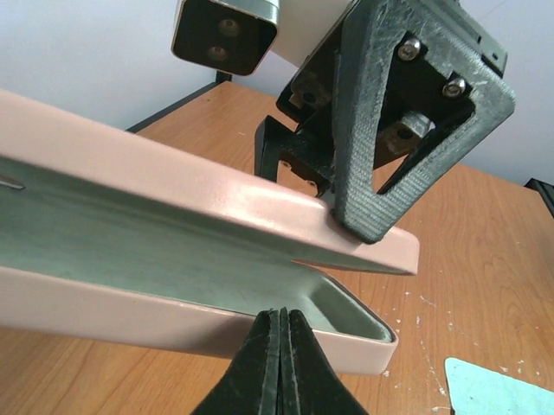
Camera-to-point at (479, 133) range? In cm, please. Format: JSON
=> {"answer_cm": 11.5}
What's the front-to-back distance from the point at (143, 353) to the point at (454, 182), relative to the camera? In cm, please. Format: JSON
=> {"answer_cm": 35.7}
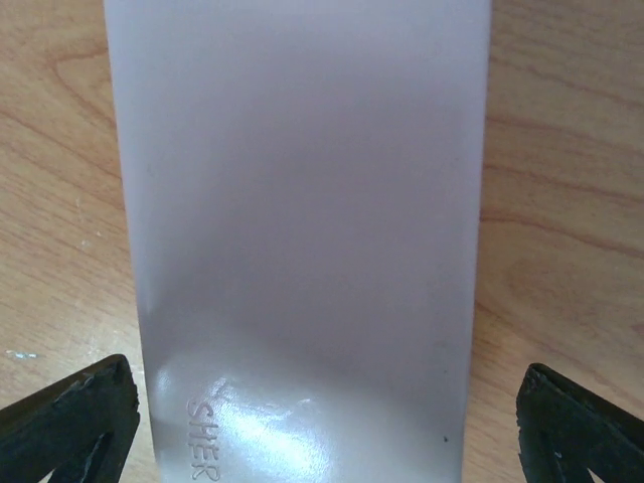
Camera-to-point at (152, 449) range? In cm, please. Format: JSON
=> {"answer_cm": 12.3}
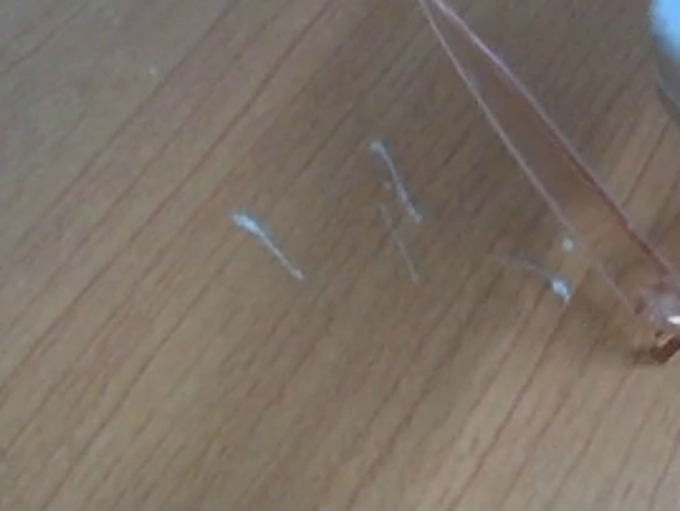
Camera-to-point at (398, 107) range? In cm, please. Format: JSON
=> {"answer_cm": 21.4}
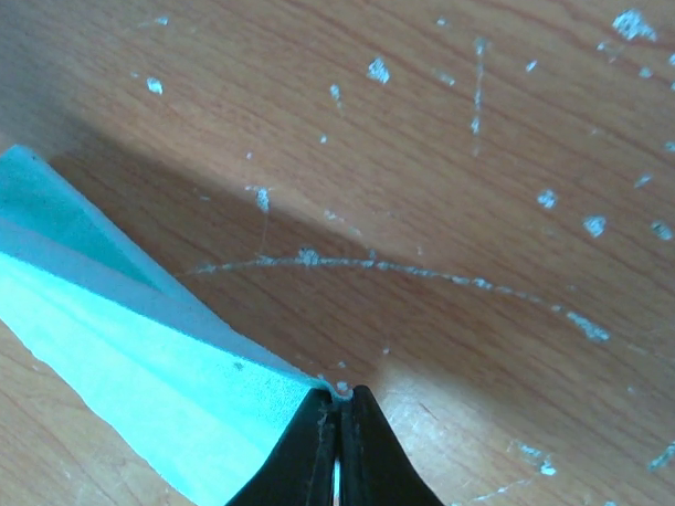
Camera-to-point at (600, 455) range? In cm, please. Format: JSON
=> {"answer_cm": 10.7}
